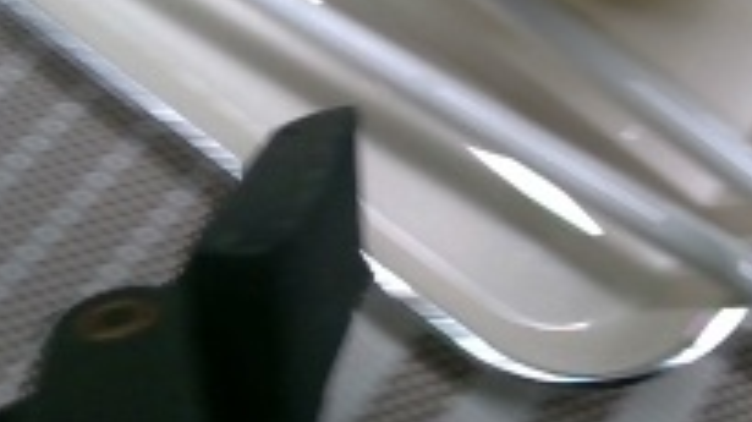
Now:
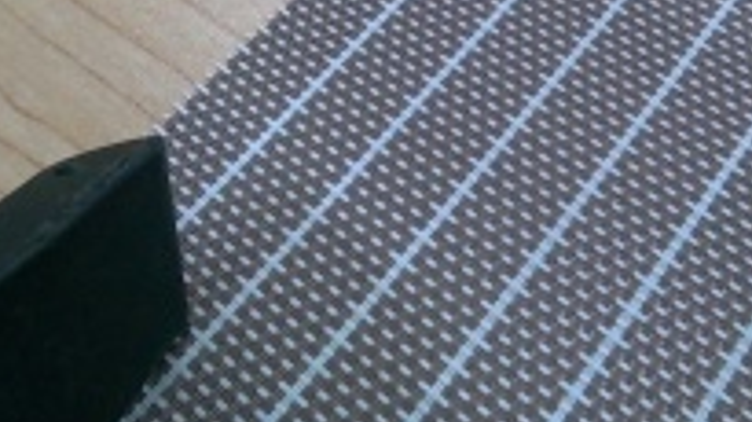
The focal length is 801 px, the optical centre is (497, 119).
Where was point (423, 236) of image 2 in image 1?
out of view
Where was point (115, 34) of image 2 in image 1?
out of view
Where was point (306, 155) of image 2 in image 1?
out of view
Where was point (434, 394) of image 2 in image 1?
out of view
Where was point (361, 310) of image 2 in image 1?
out of view
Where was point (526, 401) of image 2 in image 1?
out of view
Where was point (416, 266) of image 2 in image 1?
out of view
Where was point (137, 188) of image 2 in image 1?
on the gripper
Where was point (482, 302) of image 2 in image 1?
out of view
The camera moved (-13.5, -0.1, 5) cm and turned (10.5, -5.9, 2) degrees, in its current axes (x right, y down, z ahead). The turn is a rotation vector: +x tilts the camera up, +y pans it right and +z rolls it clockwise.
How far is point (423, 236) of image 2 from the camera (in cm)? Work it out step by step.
In image 1: out of view, so can't triangulate
Estimated depth ≈ 10.0 cm
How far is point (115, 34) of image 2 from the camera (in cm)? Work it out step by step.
In image 1: out of view, so can't triangulate
Estimated depth ≈ 11.4 cm
